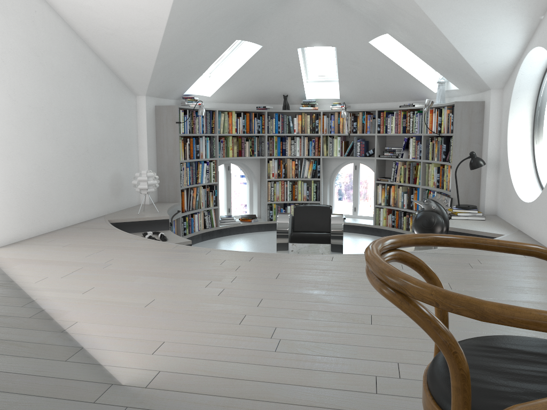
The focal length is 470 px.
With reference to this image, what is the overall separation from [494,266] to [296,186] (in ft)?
16.0

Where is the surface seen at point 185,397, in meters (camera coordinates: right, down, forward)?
(-0.32, 0.76, 1.74)

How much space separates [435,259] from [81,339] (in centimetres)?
258

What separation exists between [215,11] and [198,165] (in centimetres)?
259

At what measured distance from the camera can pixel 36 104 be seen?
447 centimetres

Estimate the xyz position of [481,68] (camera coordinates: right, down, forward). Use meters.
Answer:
(2.24, -1.32, 5.10)

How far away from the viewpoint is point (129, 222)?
545 centimetres

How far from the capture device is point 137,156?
6.44 m

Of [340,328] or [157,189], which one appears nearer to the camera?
[340,328]

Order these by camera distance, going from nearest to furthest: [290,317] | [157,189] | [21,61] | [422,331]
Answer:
[422,331] → [290,317] → [21,61] → [157,189]

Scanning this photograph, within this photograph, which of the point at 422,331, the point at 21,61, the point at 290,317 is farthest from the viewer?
the point at 21,61

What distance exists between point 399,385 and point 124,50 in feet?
15.5

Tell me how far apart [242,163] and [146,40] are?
11.3 ft

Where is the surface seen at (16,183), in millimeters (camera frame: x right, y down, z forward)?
(-2301, -62, 4244)

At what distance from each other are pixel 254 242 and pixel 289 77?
2.70m

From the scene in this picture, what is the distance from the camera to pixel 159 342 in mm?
2199

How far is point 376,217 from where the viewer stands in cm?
772

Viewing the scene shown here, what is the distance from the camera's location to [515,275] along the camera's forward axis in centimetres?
324

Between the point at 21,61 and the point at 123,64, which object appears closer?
the point at 21,61

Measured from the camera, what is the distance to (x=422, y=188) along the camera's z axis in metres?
6.92

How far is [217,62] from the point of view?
7.31m

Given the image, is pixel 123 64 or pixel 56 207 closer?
pixel 56 207

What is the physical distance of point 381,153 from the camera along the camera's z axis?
771 centimetres
